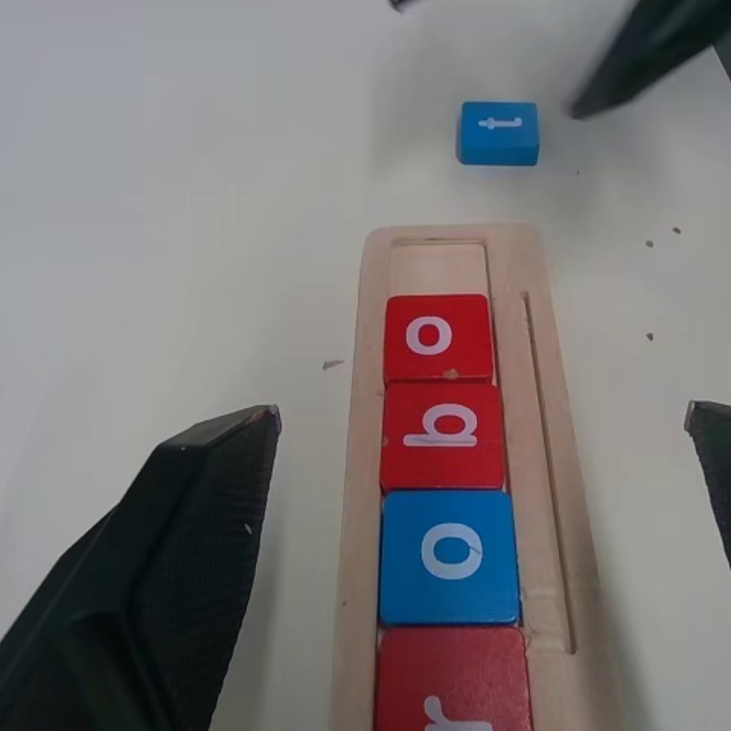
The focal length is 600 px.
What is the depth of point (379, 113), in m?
0.23
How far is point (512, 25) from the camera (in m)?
0.27
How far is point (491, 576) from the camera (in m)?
0.12
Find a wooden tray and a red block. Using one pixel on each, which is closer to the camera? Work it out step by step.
Wooden tray: pixel (495, 262), depth ≈ 17.9 cm
Red block: pixel (448, 678), depth ≈ 10.9 cm
Compare the depths: 10.9 < 17.9
Closer to the camera: red block
